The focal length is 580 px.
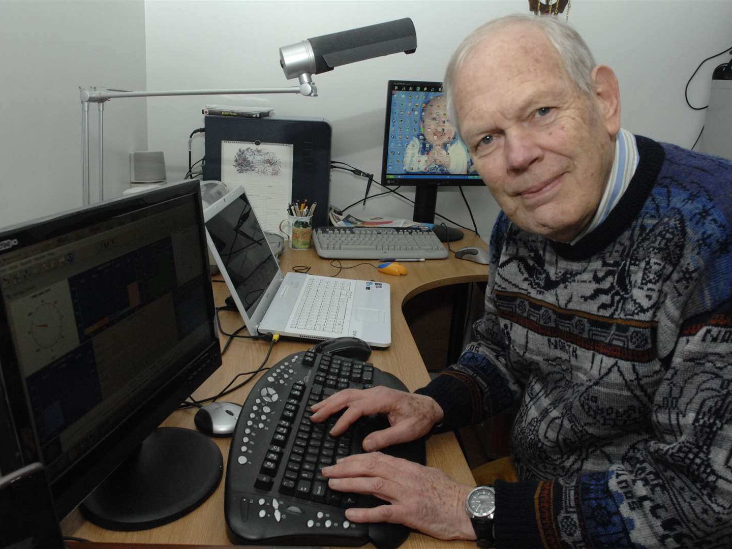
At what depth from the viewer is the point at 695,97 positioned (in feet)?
7.43

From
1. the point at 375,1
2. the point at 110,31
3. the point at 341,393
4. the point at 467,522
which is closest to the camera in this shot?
the point at 467,522

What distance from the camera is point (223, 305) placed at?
1.39 meters

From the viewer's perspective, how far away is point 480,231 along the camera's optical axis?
2.35 meters

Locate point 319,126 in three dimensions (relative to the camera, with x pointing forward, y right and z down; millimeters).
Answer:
(1888, -152, -486)

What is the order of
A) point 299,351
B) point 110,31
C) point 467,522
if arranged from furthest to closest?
1. point 110,31
2. point 299,351
3. point 467,522

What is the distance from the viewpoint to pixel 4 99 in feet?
3.72

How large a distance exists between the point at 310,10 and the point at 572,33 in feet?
4.52

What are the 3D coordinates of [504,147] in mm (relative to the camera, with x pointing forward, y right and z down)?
(874, 208, -192)

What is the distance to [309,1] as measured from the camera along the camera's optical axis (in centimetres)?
200

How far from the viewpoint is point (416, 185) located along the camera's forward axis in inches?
80.6

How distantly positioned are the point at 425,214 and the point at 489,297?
42.3 inches

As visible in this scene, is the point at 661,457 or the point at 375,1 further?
the point at 375,1

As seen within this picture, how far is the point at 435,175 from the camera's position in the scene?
6.71 ft

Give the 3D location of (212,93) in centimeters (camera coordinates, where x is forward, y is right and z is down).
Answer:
(124, -33, -39)

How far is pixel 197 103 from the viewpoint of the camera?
2062mm

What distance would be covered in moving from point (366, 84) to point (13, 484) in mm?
1888

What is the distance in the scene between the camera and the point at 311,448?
794mm

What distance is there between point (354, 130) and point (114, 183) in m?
0.88

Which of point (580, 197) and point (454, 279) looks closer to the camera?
point (580, 197)

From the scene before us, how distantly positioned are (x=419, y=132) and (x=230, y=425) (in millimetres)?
1372

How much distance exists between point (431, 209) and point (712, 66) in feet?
3.97

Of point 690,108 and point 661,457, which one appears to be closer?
point 661,457
